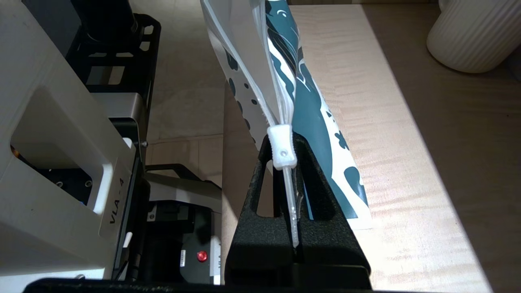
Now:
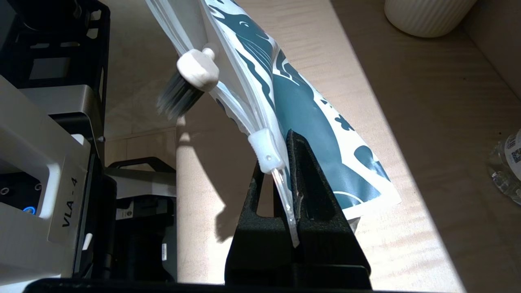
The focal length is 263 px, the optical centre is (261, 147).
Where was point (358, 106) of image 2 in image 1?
[400, 134]
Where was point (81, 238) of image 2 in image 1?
[122, 236]
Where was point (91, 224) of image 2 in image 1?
[130, 224]
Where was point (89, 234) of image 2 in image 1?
[130, 233]
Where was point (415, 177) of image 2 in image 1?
[457, 208]
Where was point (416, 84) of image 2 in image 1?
[457, 117]
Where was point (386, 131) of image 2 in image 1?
[427, 161]
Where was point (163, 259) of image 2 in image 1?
[181, 265]
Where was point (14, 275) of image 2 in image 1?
[66, 263]
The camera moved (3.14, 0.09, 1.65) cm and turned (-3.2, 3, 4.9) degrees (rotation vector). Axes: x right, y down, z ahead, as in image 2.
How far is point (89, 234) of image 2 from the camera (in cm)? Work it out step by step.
Match in image 1: (130, 233)
Lens distortion: small
With the camera's turn undone = (130, 233) rotated by (3.2, -3, -4.9) degrees = (122, 231)
Parallax in x = 122 − 89 = 33 px
Pixels from centre = 122 − 261 = -139 px
Depth = (focal length × move right − pixels from centre × move ahead) ÷ parallax = (263 × 3.14 − (-139) × 1.65) ÷ 33 = (825.82 − (-229.35)) ÷ 33 = 1055.17 ÷ 33 = 32.0 cm
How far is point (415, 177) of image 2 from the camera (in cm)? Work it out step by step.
Match in image 1: (457, 208)
Lens distortion: small
With the camera's turn undone = (457, 208) rotated by (3.2, -3, -4.9) degrees = (438, 175)
Parallax in x = 438 − 415 = 23 px
Pixels from centre = 438 − 261 = 177 px
Depth = (focal length × move right − pixels from centre × move ahead) ÷ parallax = (263 × 3.14 − 177 × 1.65) ÷ 23 = (825.82 − 292.05) ÷ 23 = 533.77 ÷ 23 = 23.2 cm
